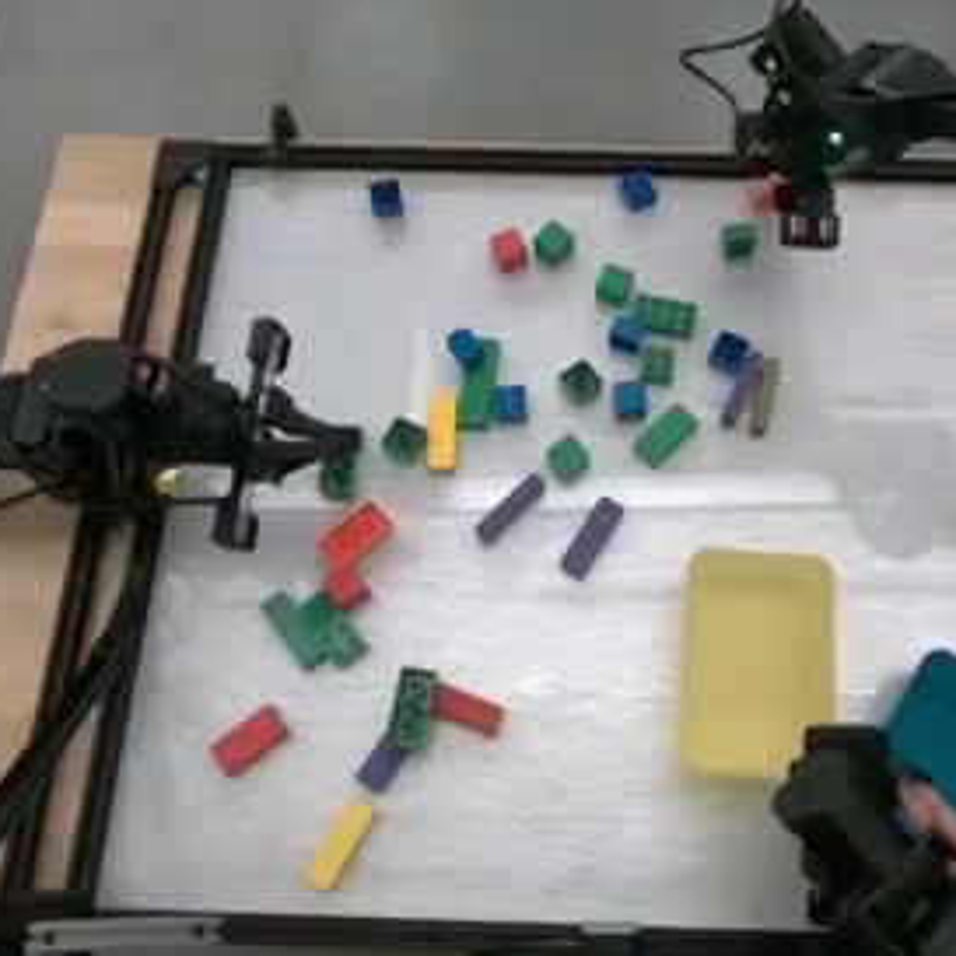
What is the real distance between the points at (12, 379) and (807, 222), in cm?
68.7
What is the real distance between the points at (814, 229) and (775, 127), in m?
0.100
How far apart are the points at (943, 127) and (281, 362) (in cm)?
56.2
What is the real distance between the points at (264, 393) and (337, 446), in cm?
7.4
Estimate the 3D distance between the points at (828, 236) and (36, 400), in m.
0.686
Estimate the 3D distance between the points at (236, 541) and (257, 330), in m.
0.164
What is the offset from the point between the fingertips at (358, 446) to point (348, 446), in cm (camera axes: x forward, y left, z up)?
-0.7, 0.7, 0.1
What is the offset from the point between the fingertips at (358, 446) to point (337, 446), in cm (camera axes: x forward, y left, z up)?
-0.8, 1.5, 0.1
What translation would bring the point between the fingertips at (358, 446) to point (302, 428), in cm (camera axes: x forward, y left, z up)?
-1.0, 4.2, 1.5
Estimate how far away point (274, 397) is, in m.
0.868
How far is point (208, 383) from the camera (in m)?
0.817
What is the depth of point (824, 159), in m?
0.991
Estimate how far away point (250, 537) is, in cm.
89.0
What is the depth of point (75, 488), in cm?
91.6
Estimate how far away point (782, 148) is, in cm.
100.8
